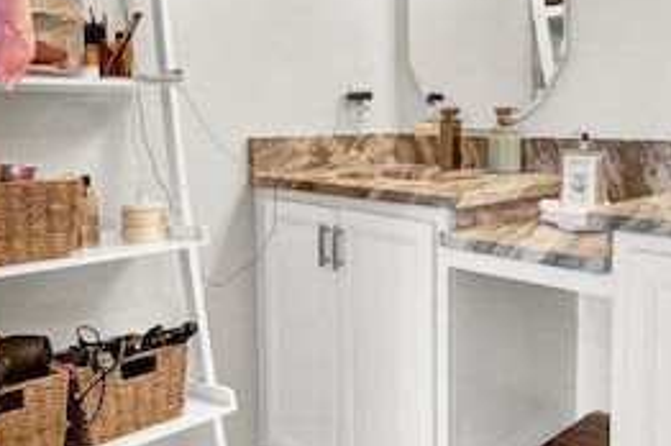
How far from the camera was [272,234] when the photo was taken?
2.27 metres

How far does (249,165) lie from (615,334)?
1356 millimetres

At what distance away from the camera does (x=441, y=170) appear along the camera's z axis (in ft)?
7.68

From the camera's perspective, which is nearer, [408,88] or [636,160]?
[636,160]

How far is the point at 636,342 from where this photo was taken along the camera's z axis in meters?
1.31

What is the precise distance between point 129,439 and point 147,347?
0.20 metres

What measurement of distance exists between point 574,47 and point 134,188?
1396mm

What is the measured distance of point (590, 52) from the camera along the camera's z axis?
198 cm

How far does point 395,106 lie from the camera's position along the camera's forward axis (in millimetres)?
2677

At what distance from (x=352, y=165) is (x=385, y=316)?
0.83 meters

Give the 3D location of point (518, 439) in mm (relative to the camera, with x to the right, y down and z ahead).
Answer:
(528, 601, 1924)

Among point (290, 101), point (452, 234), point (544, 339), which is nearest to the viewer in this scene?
point (452, 234)

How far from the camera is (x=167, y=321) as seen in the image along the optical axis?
2208 millimetres

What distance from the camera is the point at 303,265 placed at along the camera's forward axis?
2136 millimetres

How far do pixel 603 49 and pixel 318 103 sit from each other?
3.34ft

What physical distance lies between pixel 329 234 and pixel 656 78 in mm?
1067

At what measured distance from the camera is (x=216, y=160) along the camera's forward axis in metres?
2.24

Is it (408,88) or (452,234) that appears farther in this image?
(408,88)

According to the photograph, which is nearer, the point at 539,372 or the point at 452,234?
the point at 452,234

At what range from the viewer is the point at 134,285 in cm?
213

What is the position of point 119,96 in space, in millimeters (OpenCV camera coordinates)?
(-584, -367, 1997)

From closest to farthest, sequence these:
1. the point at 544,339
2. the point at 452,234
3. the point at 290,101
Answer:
the point at 452,234
the point at 544,339
the point at 290,101

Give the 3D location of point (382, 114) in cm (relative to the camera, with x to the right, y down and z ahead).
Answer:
(20, -44, 265)
